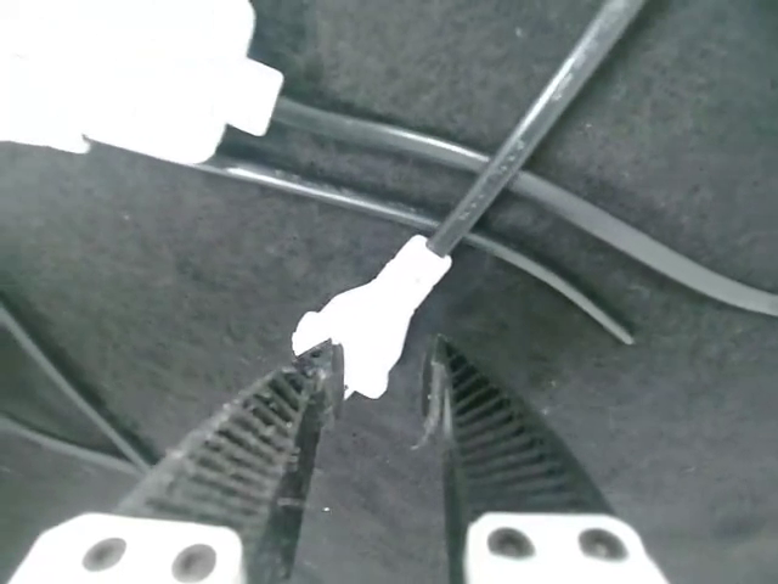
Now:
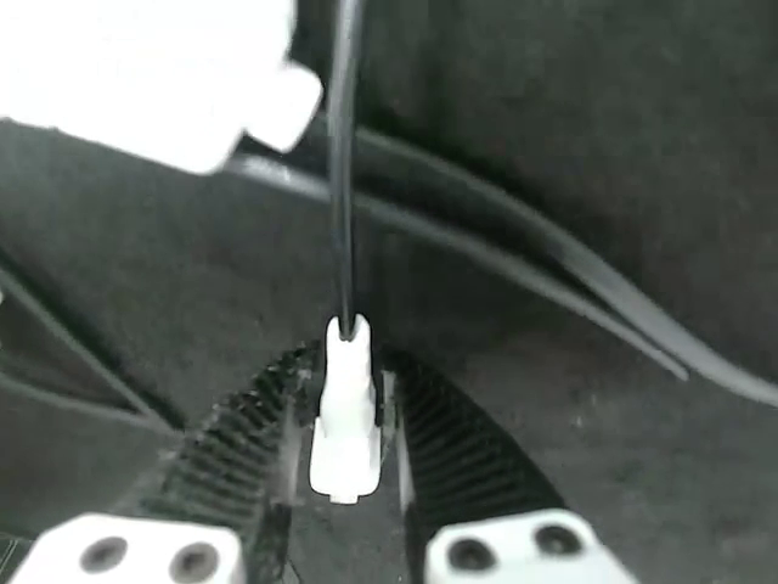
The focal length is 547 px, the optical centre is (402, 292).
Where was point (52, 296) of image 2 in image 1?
[38, 329]
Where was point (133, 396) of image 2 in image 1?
[115, 435]
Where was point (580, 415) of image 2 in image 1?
[546, 403]
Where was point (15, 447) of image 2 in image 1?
[0, 516]
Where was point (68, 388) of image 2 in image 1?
[52, 436]
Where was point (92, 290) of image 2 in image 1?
[74, 318]
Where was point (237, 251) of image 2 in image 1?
[204, 259]
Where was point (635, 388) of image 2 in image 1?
[591, 365]
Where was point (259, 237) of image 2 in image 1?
[222, 243]
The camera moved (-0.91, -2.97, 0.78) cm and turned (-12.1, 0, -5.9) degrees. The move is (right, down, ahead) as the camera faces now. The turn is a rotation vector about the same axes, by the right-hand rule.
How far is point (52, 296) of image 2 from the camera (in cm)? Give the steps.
In image 1: (38, 329)
Lens distortion: small
Corrected for the turn = (38, 329) rotated by (12.1, 0, 5.9) degrees = (36, 175)
Parallax in y = 175 - 296 = -121 px
Pixels from centre = 175 - 292 = -117 px
Depth = (focal length * move down - pixels from centre * move ahead) / parallax = (547 * (-2.97) - (-117) * 0.78) / (-121) = (-1624.59 - (-91.26)) / (-121) = -1533.33 / (-121) = 12.7 cm
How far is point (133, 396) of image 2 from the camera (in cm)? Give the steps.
In image 1: (115, 435)
Lens distortion: small
Corrected for the turn = (115, 435) rotated by (12.1, 0, 5.9) degrees = (116, 287)
Parallax in y = 287 - 396 = -109 px
Pixels from centre = 287 - 292 = -5 px
Depth = (focal length * move down - pixels from centre * move ahead) / parallax = (547 * (-2.97) - (-5) * 0.78) / (-109) = (-1624.59 - (-3.9)) / (-109) = -1620.69 / (-109) = 14.9 cm
